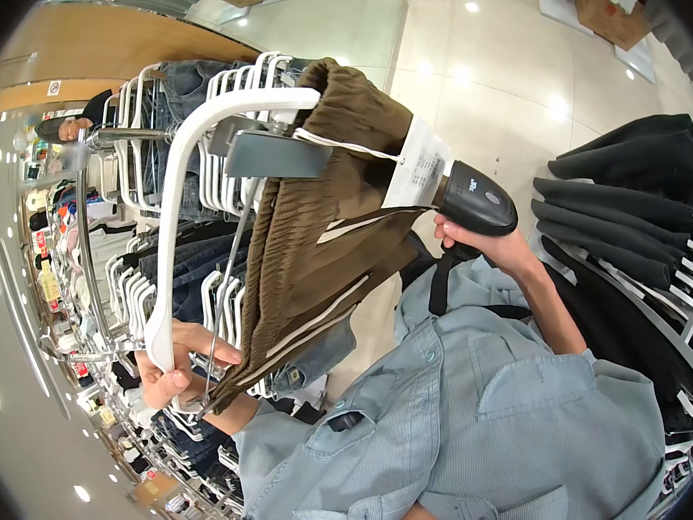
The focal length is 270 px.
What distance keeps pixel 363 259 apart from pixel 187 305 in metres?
0.569

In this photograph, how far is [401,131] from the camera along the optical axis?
0.165 meters

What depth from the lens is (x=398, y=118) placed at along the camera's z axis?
15.1 centimetres

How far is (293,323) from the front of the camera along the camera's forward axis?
28.2 cm

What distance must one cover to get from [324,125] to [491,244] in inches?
8.76

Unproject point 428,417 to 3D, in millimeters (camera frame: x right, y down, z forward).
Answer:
(75, 144, 205)

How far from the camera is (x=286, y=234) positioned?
154 mm

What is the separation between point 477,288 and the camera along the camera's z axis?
0.412 meters

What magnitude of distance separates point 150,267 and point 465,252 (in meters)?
0.745

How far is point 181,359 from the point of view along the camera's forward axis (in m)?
0.184

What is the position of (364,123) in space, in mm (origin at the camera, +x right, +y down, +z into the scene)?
(10, -73, 130)

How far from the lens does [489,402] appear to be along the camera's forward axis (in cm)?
18.5

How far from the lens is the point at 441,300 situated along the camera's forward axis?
44.3 cm

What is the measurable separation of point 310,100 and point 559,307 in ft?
1.242

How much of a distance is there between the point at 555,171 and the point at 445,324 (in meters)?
1.319

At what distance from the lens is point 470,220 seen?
0.231 m

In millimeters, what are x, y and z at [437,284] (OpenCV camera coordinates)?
(167, 44, 471)
